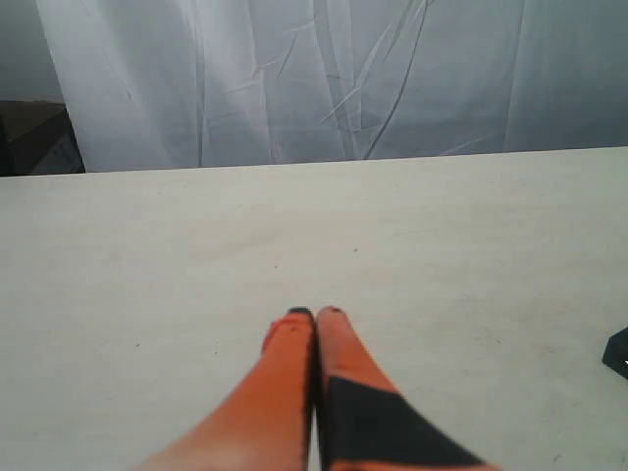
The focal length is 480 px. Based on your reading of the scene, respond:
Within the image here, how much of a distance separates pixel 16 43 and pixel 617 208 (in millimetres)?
949

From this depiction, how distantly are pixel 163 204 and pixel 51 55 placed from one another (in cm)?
32.8

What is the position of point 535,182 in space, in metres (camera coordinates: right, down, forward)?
(0.291, -0.042, 0.636)

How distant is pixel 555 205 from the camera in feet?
1.90

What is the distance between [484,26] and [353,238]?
452 mm

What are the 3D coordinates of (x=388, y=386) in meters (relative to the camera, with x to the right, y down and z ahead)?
(0.013, 0.030, 0.084)

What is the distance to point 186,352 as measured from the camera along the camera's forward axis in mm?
383

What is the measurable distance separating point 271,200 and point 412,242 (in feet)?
0.63

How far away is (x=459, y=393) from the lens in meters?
0.34

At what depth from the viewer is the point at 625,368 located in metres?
0.35

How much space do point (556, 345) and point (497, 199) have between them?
9.80 inches

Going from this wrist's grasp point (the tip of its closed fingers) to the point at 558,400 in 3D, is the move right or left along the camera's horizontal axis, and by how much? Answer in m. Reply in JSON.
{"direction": "right", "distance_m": 0.167}

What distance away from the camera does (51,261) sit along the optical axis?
0.50 m

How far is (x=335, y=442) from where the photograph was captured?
7.1 cm

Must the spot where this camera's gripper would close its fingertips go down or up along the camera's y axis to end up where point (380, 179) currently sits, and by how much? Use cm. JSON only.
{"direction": "up", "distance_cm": 7.9}

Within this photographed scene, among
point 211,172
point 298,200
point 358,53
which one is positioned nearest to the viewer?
point 298,200

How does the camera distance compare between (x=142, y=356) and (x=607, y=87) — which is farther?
(x=607, y=87)

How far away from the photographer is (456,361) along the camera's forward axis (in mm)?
369

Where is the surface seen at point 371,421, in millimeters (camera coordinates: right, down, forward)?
(9, 31, 71)

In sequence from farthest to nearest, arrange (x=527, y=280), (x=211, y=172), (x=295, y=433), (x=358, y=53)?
(x=358, y=53)
(x=211, y=172)
(x=527, y=280)
(x=295, y=433)

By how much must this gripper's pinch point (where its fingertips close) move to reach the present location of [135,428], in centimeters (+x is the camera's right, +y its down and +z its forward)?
(-12.0, 11.1, 20.6)

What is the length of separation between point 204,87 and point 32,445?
584 mm

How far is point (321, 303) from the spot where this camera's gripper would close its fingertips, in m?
0.32

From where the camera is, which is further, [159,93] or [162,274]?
[159,93]

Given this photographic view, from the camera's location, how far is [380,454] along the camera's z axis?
6.3 cm

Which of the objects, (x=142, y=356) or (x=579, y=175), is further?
(x=579, y=175)

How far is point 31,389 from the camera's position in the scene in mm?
357
